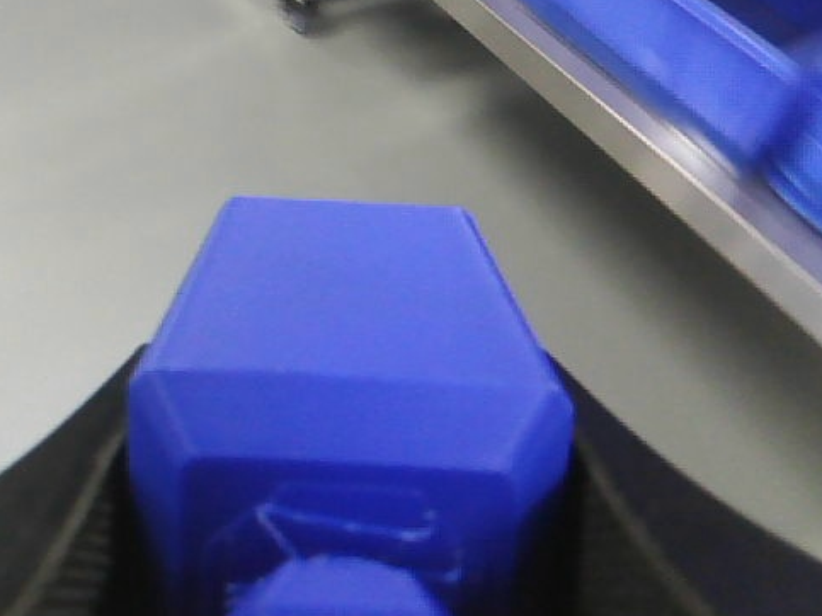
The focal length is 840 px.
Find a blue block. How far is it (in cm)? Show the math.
Location: (349, 392)
Opposite edges: (130, 415), (570, 418)
Apparent span = √((570 − 130)² + (418 − 415)²) = 440 px
Real span ≈ 4.7 cm
Distance = focal length × real span / apparent span = 840 × 4.7 / 440 = 9.0 cm
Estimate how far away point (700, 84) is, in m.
0.947
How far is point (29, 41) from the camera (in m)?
1.650
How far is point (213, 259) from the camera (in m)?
0.125
